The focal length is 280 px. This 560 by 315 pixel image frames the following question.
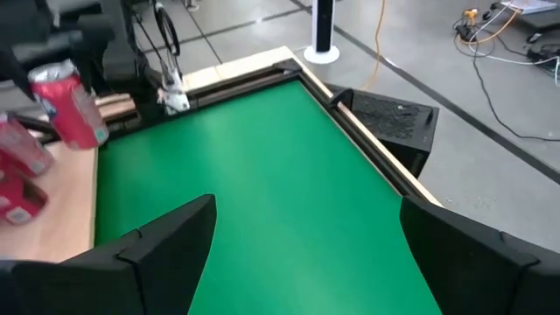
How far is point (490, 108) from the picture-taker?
75.23 inches

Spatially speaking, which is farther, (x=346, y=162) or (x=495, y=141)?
(x=495, y=141)

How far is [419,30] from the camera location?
8.977 ft

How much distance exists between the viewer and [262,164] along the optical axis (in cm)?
55.7

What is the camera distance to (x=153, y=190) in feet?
1.738

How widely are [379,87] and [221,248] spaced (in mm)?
2010

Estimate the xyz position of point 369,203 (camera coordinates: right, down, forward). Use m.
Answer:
(0.148, 0.077, 0.489)

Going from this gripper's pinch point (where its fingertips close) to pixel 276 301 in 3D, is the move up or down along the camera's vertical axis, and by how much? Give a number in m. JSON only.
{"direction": "down", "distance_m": 0.180}

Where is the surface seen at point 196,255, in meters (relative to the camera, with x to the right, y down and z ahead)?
(-0.027, 0.030, 0.088)

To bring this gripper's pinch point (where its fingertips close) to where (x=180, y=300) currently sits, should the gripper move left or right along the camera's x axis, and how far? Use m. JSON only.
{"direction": "left", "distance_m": 0.039}

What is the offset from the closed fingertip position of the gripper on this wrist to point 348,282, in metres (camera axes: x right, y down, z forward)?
(0.083, 0.158, 0.296)

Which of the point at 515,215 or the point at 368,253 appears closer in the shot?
the point at 368,253

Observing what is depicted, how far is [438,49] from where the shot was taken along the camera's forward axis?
8.144 ft

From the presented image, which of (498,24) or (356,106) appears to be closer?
(356,106)

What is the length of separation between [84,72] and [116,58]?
0.135 m

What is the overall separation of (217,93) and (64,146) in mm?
340

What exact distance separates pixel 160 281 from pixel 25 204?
50.5 centimetres

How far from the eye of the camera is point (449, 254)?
7.9cm

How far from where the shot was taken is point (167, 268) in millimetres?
71

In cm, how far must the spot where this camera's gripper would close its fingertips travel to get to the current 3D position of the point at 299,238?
36.2

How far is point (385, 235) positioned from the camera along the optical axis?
1.471 feet

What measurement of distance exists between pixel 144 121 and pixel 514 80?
2580 mm

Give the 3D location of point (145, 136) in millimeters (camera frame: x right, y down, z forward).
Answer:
(-307, -51, 629)

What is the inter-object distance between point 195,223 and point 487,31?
3.406 m

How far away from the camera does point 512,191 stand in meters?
1.460

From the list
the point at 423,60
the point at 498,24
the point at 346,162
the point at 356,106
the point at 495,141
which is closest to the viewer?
the point at 346,162

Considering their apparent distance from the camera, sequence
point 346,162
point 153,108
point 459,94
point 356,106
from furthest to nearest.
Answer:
1. point 459,94
2. point 356,106
3. point 153,108
4. point 346,162
